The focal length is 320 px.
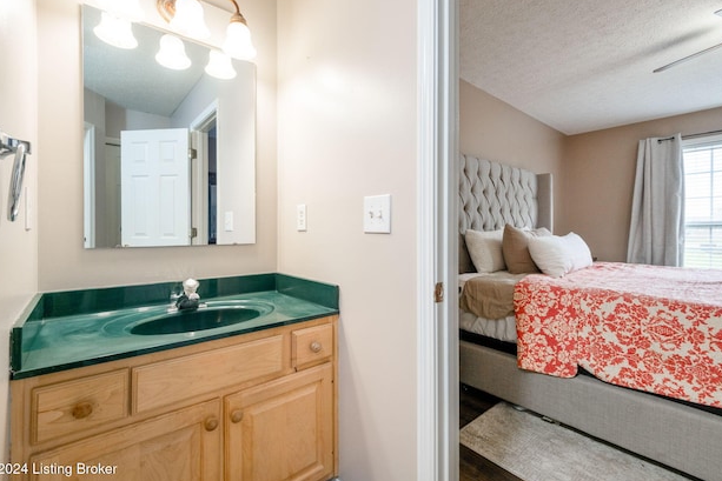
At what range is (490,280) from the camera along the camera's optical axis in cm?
212

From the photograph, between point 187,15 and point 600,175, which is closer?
point 187,15

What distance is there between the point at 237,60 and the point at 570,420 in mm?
2568

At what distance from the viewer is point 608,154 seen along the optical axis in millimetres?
4299

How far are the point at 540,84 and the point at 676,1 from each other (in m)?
1.08

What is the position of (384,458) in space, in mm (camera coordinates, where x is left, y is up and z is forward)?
(-83, -754, 1093)

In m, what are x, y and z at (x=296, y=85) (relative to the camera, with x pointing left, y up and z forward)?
(0.31, 0.75, 1.52)

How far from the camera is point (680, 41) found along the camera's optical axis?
2.36 m

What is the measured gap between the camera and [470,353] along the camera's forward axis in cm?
215

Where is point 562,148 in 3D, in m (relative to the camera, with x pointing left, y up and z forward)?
(-2.90, 1.32, 4.53)

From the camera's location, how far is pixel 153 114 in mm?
1345

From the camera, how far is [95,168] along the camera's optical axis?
1.22 m

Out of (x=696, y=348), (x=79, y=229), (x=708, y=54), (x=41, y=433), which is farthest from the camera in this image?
(x=708, y=54)

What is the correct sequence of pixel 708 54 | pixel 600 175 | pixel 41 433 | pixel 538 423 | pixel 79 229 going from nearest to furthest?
pixel 41 433
pixel 79 229
pixel 538 423
pixel 708 54
pixel 600 175

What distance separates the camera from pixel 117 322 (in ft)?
3.62

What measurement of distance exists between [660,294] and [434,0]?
1.80m

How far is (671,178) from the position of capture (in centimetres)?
374

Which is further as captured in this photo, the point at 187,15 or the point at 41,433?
the point at 187,15

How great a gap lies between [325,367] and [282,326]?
0.27 meters

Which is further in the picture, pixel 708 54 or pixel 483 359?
pixel 708 54

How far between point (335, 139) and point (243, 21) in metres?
0.67

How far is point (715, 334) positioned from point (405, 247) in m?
1.50

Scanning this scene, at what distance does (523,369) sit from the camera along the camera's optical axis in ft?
6.20
